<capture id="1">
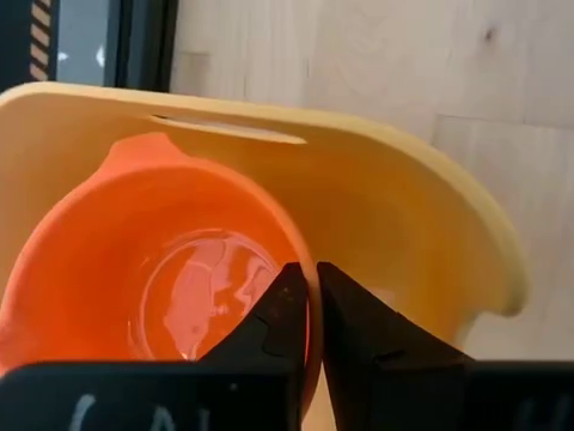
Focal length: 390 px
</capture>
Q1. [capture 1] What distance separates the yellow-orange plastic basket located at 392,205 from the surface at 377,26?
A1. ~2.4in

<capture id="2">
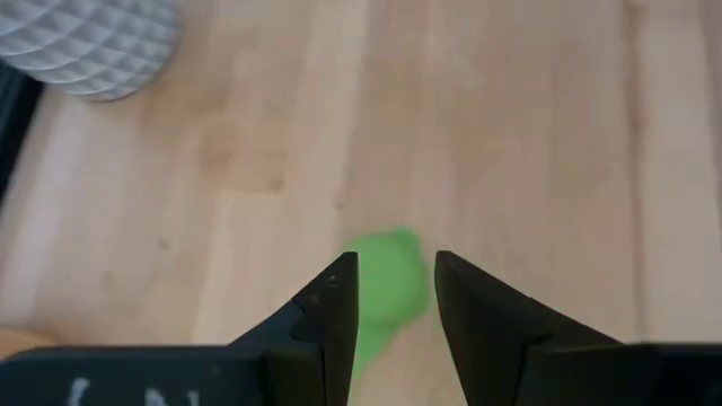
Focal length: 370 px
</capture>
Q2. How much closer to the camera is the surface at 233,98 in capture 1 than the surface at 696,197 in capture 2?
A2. 2.6in

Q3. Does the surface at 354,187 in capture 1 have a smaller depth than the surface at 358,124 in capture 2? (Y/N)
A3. Y

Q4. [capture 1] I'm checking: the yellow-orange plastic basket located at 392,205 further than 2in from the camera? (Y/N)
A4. Y

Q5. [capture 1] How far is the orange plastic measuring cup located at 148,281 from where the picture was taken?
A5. ~5.1in

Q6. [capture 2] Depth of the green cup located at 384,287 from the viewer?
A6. ~8.2in

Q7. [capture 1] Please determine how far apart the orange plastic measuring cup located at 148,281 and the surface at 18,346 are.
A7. ~1.6in

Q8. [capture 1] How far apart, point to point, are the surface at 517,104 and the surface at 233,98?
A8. ~3.9in

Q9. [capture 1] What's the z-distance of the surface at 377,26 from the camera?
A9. ~5.3in

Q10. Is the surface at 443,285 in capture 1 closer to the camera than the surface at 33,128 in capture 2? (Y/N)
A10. Y

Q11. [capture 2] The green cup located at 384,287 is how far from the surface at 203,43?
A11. ~10.5in

